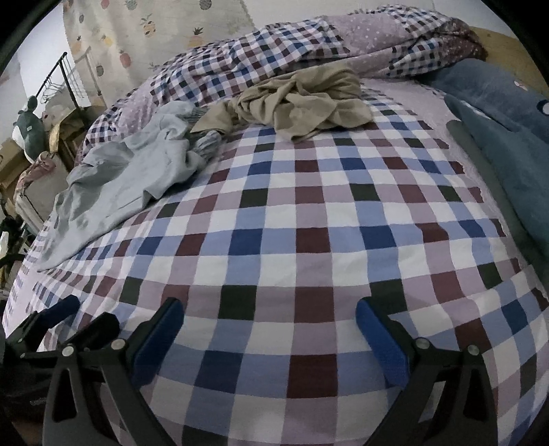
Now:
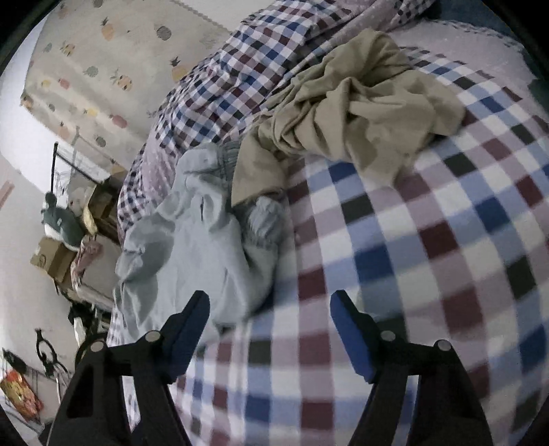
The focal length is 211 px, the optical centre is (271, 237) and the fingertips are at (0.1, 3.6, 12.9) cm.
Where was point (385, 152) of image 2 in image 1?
[296, 125]
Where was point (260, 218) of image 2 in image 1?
[204, 139]
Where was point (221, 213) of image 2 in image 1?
[181, 134]
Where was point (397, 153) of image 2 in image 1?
[303, 127]
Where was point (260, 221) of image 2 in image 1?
[204, 140]
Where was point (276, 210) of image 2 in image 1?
[217, 138]
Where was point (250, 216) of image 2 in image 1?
[199, 139]
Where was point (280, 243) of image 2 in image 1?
[210, 159]
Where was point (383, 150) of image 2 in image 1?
[296, 124]
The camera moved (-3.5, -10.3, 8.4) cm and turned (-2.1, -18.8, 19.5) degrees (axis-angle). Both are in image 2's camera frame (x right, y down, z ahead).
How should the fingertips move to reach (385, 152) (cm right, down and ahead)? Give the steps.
In image 1: (296, 125)
Lens distortion: too large to triangulate
Depth: about 14.2 cm
Right of the camera: about 9.2 cm
Down from the camera: about -6.8 cm
Offset = (right, down, depth) - fingertips = (9.2, -6.8, 14.2) - (0.1, 3.6, 12.9) = (9.1, -10.4, 1.3) cm
Between the fingers? no
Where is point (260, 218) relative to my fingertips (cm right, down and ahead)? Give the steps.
In image 1: (204, 139)
Lens distortion: too large to triangulate
Depth: about 18.9 cm
Right of the camera = (x - centre x) * depth / focal length = (260 - 271) * 18.9 / 211 = -1.0 cm
Down from the camera = (y - centre y) * depth / focal length = (218 - 237) * 18.9 / 211 = -1.7 cm
Offset = (right, down, depth) - fingertips = (-1.0, -1.7, 18.9) - (0.1, 3.6, 12.9) = (-1.1, -5.3, 6.0) cm
Between the fingers? no
